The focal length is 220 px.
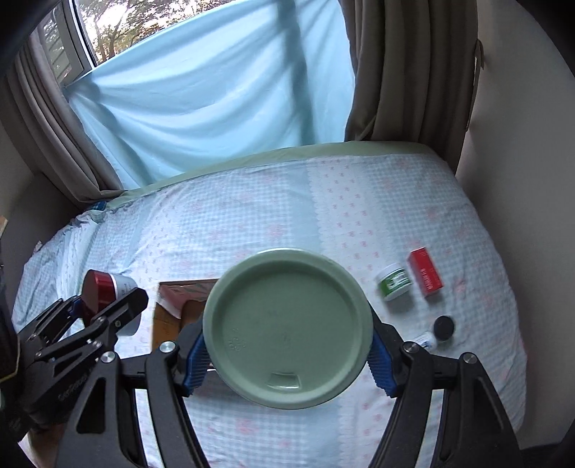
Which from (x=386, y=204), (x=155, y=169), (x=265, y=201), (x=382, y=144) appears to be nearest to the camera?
(x=386, y=204)

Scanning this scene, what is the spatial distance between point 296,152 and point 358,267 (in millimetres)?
464

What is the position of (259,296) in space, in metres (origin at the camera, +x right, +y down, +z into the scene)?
(-0.011, 0.020, 0.088)

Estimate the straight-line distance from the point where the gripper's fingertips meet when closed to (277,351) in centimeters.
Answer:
4.7

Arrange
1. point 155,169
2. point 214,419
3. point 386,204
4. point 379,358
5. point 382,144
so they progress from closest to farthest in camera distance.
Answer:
point 379,358 → point 214,419 → point 386,204 → point 382,144 → point 155,169

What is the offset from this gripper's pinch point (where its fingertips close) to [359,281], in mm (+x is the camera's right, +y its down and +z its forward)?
(158, 40, 341)

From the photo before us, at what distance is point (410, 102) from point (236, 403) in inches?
40.34

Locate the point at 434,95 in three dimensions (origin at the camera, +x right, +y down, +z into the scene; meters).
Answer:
(0.537, -0.551, 0.527)

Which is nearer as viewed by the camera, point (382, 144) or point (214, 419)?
point (214, 419)

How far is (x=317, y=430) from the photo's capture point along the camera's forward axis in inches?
12.61

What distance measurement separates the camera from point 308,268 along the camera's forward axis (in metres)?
0.086

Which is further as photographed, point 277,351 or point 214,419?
point 214,419

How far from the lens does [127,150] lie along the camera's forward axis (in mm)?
869

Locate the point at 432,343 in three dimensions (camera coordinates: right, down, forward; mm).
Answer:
(280, 187, 330)

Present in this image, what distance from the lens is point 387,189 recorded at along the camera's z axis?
1.904 feet

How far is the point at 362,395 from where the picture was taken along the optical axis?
1.132 ft

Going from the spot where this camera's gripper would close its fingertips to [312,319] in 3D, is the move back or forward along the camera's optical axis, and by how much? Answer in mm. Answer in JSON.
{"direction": "back", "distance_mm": 45}

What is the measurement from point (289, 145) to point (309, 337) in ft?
3.363

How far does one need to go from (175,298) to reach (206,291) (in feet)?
0.315

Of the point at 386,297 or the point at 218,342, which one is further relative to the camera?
the point at 386,297

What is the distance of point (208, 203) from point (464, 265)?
767 millimetres

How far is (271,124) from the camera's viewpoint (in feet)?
2.841

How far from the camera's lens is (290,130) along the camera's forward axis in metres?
0.901

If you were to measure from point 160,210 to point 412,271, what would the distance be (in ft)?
2.709

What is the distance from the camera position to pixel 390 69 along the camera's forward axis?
0.453 meters

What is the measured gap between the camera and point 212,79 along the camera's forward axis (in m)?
0.656

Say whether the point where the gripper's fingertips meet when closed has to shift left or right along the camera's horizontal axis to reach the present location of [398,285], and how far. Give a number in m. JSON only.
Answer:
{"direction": "right", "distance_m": 0.215}
